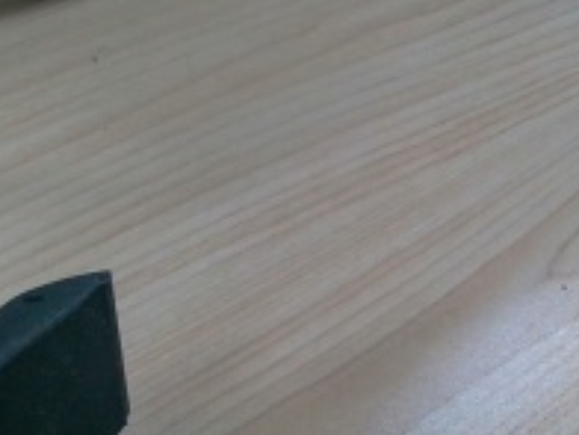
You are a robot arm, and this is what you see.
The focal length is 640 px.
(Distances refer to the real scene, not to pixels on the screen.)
Q: Checking: how far is the point at x=16, y=341 from the point at x=234, y=232?
A: About 6.8 centimeters
Q: Tell me how far into the scene the point at x=234, y=232 sits, measured from the camera.
A: About 13.4 centimeters
Q: Now find how far the point at x=134, y=412 is from the point at x=45, y=427.
A: About 3.8 centimeters
